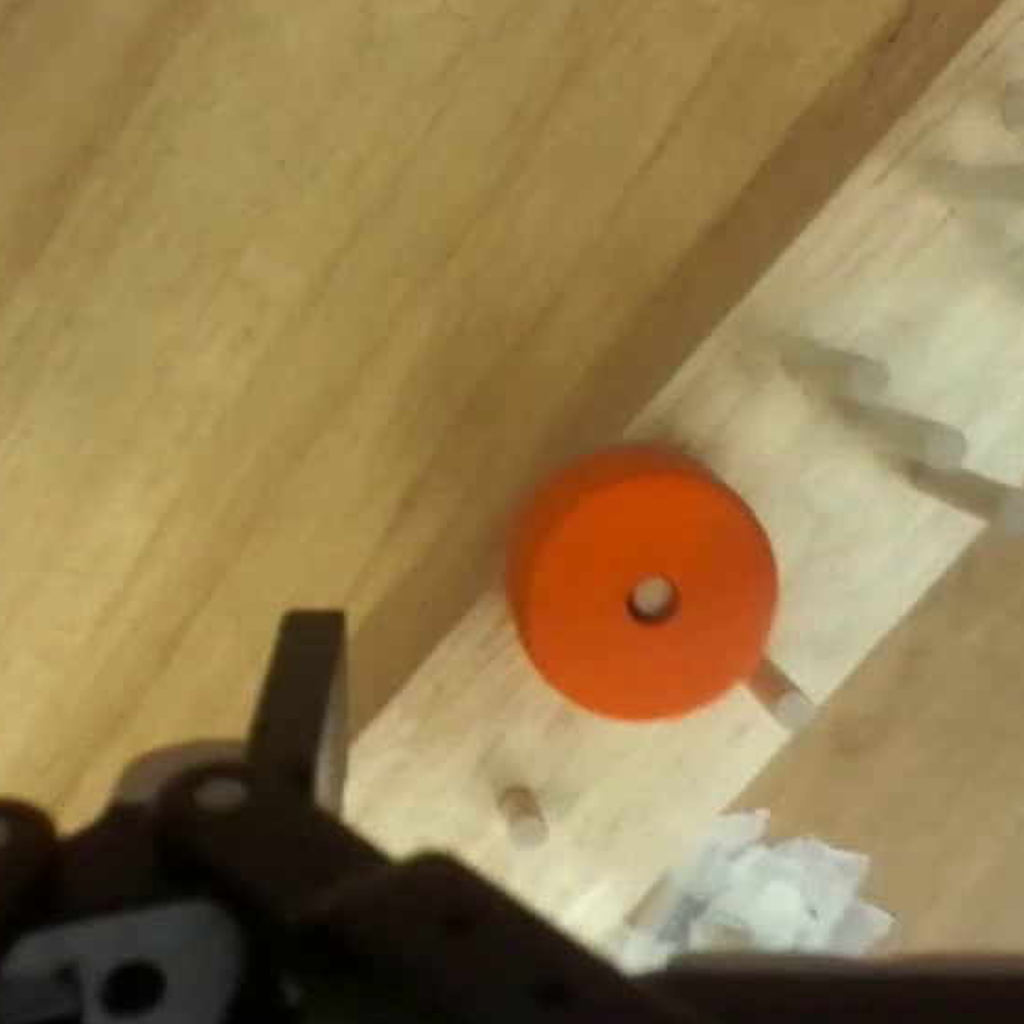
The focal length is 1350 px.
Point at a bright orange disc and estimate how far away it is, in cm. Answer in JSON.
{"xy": [638, 565], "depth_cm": 18.9}
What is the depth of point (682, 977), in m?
0.095
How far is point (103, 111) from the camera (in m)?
0.194
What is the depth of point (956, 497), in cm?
20.4
